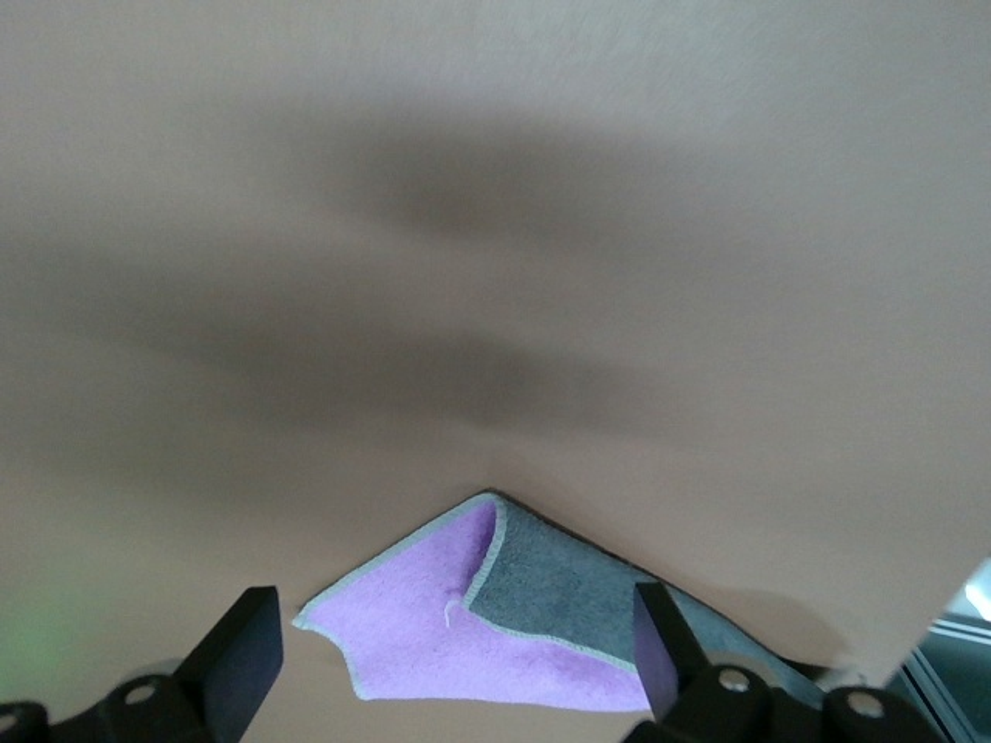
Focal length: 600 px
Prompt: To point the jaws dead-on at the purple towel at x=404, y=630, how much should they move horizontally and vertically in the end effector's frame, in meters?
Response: left: 0.042 m; down: 0.107 m

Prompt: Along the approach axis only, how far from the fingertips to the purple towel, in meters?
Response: 0.166 m

